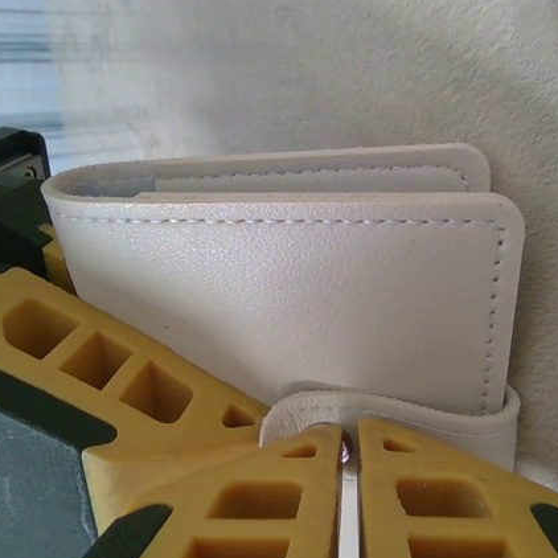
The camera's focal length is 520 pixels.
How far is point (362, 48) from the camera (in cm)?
10.6
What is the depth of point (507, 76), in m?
0.080
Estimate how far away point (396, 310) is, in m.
0.081
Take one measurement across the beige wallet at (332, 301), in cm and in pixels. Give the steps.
True size ≈ 7.6 cm
Edges: (79, 295), (514, 306)
Size in the image = √((514 - 79)² + (306 - 295)²) = 435 px
